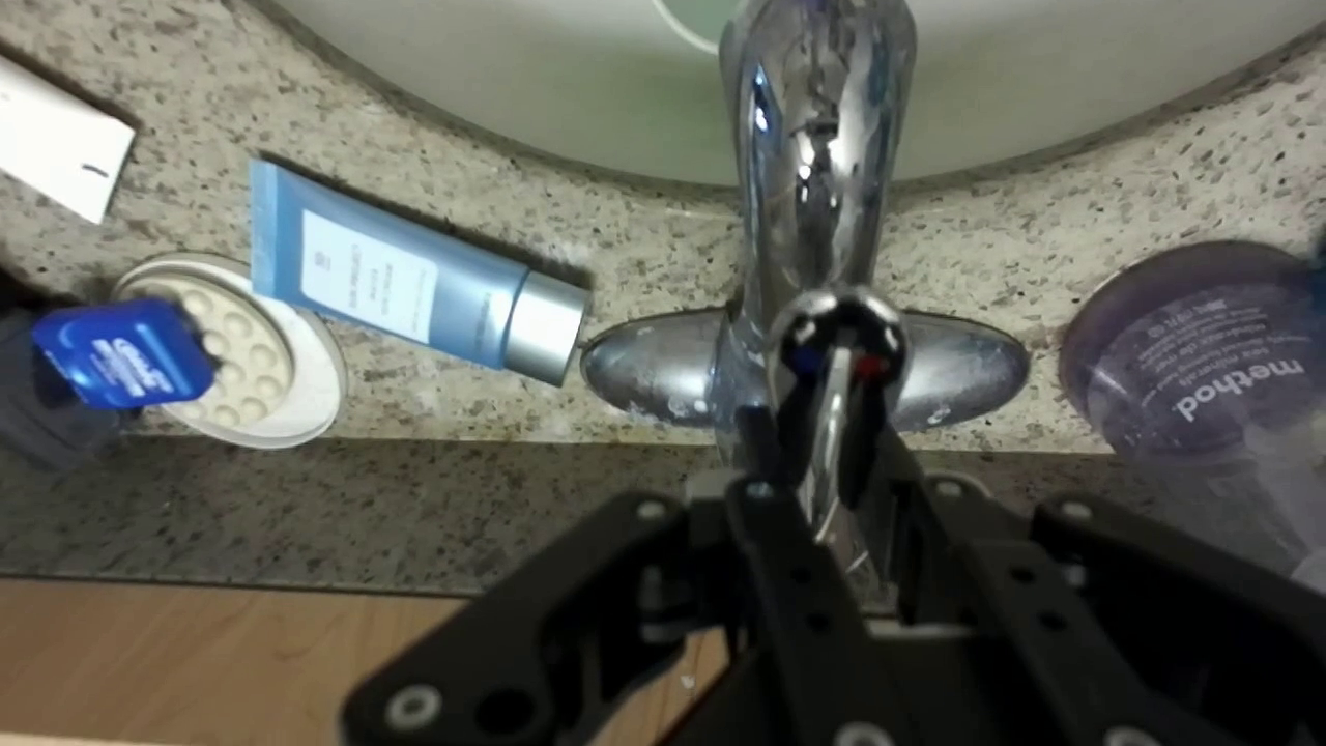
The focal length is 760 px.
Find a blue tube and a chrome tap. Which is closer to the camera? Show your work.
Blue tube: pixel (393, 270), depth ≈ 25.4 cm
Chrome tap: pixel (818, 175), depth ≈ 16.2 cm
Depths: 16.2 < 25.4
Closer to the camera: chrome tap
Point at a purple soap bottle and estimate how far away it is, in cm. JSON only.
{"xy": [1191, 352], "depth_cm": 21.9}
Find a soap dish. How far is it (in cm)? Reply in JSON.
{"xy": [250, 357], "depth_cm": 29.1}
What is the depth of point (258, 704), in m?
0.230
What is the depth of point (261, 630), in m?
0.252
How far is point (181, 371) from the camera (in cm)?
27.6
